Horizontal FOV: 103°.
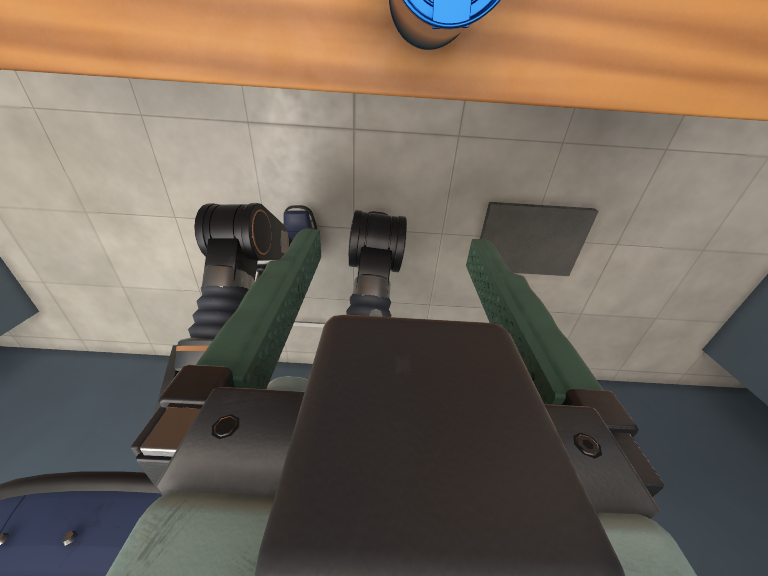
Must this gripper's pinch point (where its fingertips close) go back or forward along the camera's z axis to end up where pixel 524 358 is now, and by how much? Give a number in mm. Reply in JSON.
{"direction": "back", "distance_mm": 70}

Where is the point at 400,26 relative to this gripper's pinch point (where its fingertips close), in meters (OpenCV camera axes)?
(0.003, -0.117, -0.005)

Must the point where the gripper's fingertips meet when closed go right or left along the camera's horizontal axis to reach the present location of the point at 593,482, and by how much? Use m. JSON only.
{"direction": "right", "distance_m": 0.029}

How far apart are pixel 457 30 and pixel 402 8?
24mm

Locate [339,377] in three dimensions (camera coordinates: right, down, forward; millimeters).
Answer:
(-6, 12, 40)

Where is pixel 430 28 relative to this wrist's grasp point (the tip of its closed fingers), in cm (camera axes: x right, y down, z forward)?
(1.3, -8.4, -4.3)

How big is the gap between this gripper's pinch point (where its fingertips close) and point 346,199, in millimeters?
861

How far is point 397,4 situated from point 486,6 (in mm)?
41

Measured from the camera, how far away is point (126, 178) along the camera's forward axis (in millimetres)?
957

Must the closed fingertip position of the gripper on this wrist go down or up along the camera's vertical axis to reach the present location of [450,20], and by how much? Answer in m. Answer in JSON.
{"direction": "up", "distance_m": 0.079}

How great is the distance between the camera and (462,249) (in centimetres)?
106.5

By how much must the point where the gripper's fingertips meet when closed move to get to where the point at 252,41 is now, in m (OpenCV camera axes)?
(-0.084, -0.124, 0.014)

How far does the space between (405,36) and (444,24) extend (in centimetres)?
7.4

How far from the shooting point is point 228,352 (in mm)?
84

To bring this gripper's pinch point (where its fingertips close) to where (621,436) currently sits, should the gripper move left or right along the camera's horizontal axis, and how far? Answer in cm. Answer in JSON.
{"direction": "right", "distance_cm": 4.9}

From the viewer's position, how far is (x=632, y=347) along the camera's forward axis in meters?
1.30

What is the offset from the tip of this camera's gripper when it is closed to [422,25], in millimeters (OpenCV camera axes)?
(10, -86, -42)

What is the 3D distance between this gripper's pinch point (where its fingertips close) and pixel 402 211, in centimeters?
86.0

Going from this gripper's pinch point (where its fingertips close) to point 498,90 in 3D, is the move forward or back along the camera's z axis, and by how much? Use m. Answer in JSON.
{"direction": "forward", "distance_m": 0.024}

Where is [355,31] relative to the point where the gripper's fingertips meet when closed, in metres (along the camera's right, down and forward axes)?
(-0.023, -0.127, 0.010)
